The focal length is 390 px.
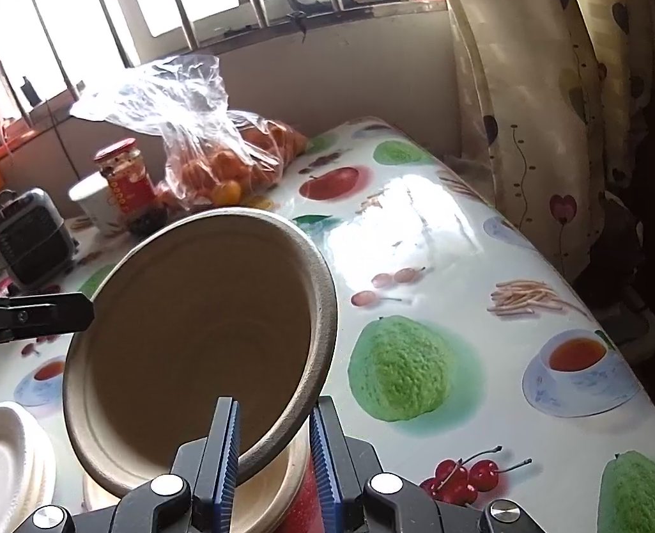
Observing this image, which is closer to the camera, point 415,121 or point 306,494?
point 306,494

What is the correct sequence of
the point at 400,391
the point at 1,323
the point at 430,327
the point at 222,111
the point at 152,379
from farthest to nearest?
the point at 222,111
the point at 430,327
the point at 400,391
the point at 152,379
the point at 1,323

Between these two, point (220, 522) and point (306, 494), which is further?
point (306, 494)

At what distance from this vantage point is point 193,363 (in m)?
0.186

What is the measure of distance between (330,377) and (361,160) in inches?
13.96

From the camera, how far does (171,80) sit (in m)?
0.520

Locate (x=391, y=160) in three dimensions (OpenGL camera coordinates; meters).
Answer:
(0.087, 0.141, -0.509)

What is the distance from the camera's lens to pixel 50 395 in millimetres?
292

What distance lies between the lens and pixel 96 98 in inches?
19.37

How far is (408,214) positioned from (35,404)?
422mm

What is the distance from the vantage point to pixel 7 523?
0.512 ft

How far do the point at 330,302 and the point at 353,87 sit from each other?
2.191ft

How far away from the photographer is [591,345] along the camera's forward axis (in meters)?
0.227

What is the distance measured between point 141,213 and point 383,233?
0.337 meters

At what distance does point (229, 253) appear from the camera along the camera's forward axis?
17.9cm

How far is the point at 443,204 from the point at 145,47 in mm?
687

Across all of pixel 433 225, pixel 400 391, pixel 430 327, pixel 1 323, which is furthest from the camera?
pixel 433 225

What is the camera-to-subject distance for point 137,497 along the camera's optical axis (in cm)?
6.4

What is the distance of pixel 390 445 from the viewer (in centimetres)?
21.3

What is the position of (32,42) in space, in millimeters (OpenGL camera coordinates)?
(-592, 508, -565)

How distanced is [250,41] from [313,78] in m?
0.136

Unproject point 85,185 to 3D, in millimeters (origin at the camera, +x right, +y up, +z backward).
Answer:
(-375, 139, -532)

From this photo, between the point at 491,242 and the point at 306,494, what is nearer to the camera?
the point at 306,494
